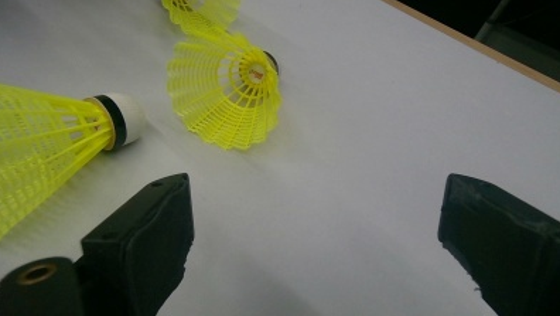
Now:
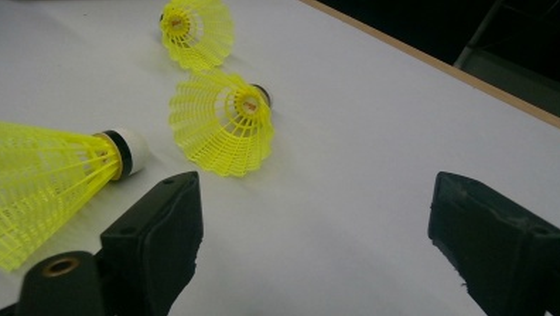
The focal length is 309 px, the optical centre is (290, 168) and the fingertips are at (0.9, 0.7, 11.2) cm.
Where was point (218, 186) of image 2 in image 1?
[220, 160]
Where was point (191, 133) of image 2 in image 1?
[192, 102]
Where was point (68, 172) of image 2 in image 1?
[53, 138]
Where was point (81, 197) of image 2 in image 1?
[68, 167]
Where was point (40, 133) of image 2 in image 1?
[19, 94]
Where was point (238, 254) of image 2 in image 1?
[240, 233]
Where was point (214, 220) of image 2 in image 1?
[214, 196]
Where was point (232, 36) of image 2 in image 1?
out of view
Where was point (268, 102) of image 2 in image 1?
[276, 70]
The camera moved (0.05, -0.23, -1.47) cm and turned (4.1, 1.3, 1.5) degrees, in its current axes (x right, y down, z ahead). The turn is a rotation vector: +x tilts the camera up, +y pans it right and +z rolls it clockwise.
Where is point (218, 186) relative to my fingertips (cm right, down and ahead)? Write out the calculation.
Same point in image 1: (220, 160)
Lens distortion: small
With the camera's turn undone = (220, 160) rotated by (-4.1, -1.3, -1.5) degrees = (213, 184)
Disparity in x = 213 − 218 = -5 px, too small to triangulate
Estimated depth ≈ 18.4 cm
Right of the camera = (x − centre x) × depth / focal length = (218 − 290) × 18.4 / 309 = -4.3 cm
Down from the camera = (y − centre y) × depth / focal length = (186 − 168) × 18.4 / 309 = 1.1 cm
From the fingertips = (right, down, depth) − fingertips = (-4.3, 1.1, 18.4) − (0.9, 0.7, 11.2) = (-5.2, 0.4, 7.2) cm
Between the fingers? no
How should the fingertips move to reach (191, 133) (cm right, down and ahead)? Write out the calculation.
Same point in image 1: (192, 102)
Lens distortion: small
With the camera's turn undone = (192, 102) rotated by (-4.1, -1.3, -1.5) degrees = (184, 127)
Disparity in x = 184 − 191 = -7 px, too small to triangulate
Estimated depth ≈ 19.4 cm
Right of the camera = (x − centre x) × depth / focal length = (191 − 290) × 19.4 / 309 = -6.2 cm
Down from the camera = (y − centre y) × depth / focal length = (133 − 168) × 19.4 / 309 = -2.2 cm
From the fingertips = (right, down, depth) − fingertips = (-6.2, -2.2, 19.4) − (0.9, 0.7, 11.2) = (-7.1, -2.9, 8.2) cm
Between the fingers? no
